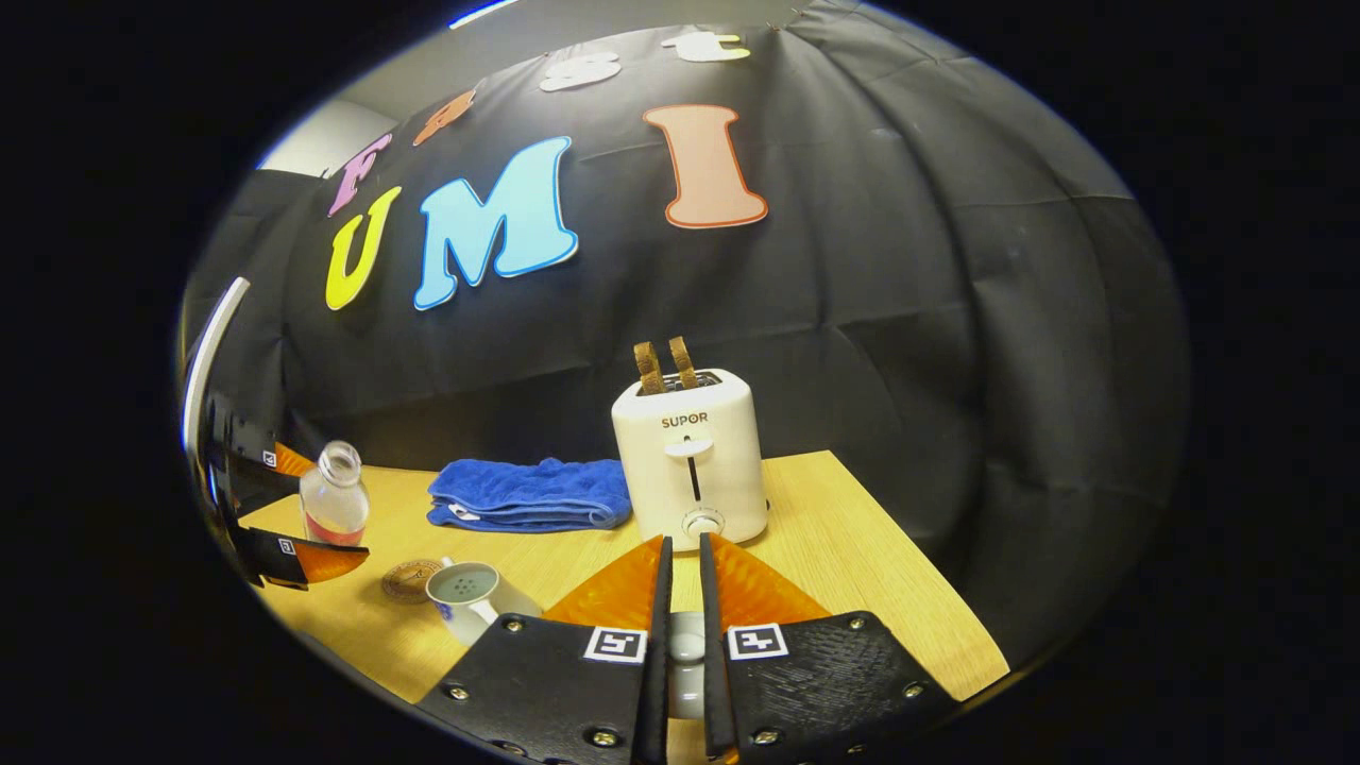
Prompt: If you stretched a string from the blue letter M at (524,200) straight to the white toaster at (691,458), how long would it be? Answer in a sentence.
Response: My estimate is 52.9 cm.

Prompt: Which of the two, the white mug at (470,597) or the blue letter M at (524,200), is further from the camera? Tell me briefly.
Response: Looks like the blue letter M.

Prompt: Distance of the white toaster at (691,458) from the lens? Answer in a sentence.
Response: It's 26.2 cm away.

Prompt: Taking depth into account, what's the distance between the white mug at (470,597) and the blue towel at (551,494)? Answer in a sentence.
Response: The distance is about 21.7 cm.

